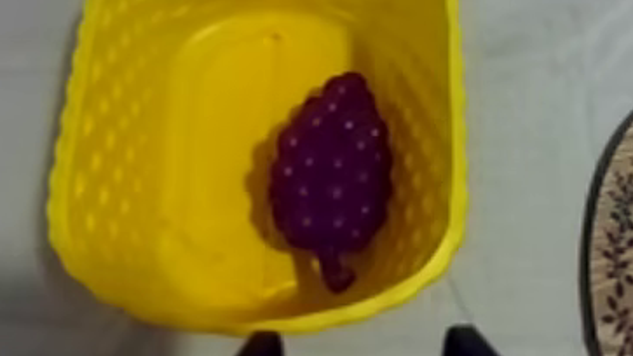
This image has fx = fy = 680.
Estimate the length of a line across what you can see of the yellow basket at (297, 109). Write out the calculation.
Real size ≈ 19.0 cm
Endpoints: (63, 109), (461, 109)
Size in pixels = 461 - 63 = 398 px
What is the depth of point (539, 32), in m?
0.45
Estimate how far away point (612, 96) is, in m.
0.44
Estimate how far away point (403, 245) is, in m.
0.34
